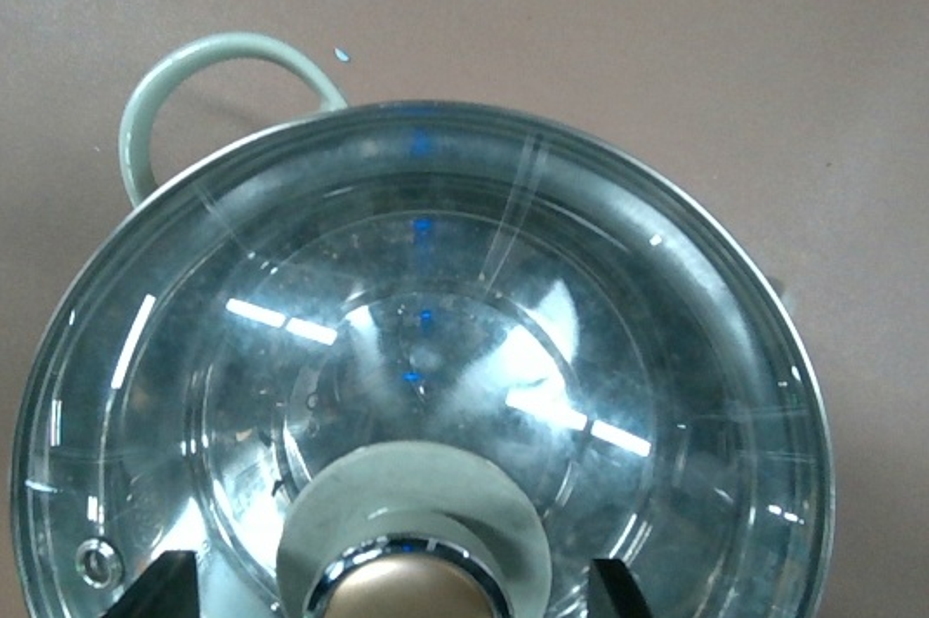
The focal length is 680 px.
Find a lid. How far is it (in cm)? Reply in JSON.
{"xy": [184, 375], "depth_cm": 21.3}
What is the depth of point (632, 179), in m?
0.181
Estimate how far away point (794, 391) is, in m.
0.187
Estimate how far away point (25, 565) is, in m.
0.195
